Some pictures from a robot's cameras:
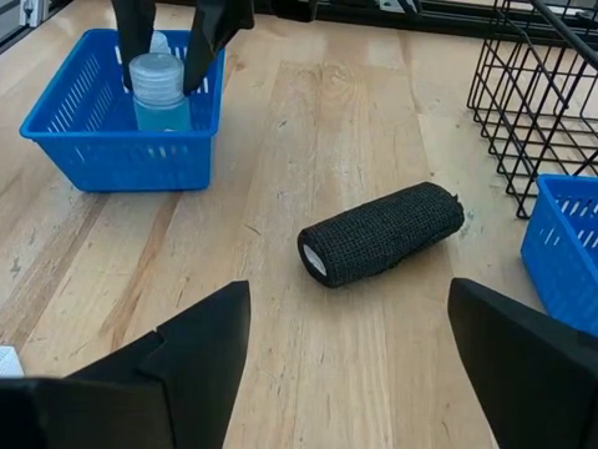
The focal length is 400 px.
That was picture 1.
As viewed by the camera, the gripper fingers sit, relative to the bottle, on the right.
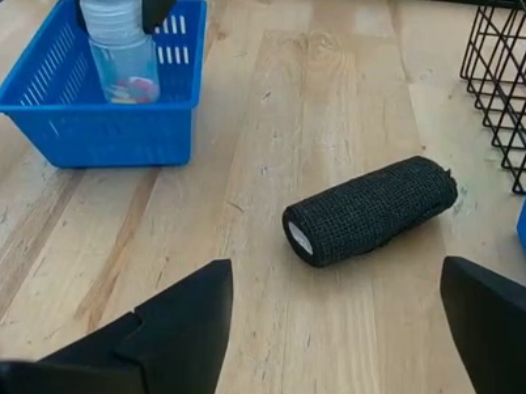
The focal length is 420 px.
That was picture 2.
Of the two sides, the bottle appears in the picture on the left.
